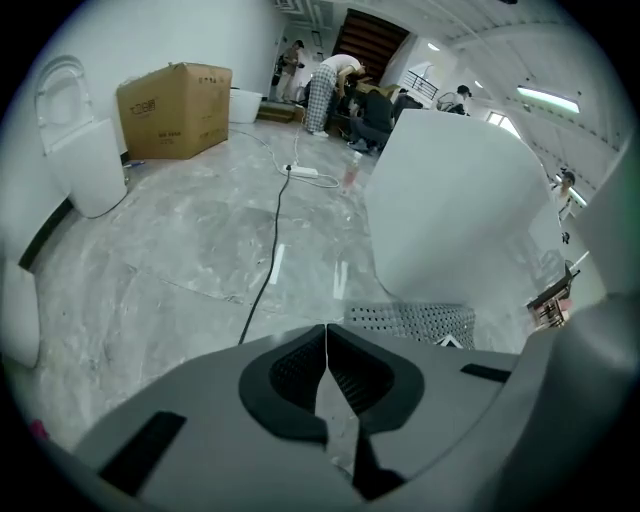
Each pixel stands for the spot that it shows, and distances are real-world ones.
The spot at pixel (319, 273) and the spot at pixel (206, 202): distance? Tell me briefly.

~59.2 cm

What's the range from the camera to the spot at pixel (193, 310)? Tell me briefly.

Depth: 32.3 cm.

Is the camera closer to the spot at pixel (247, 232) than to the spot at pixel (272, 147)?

Yes

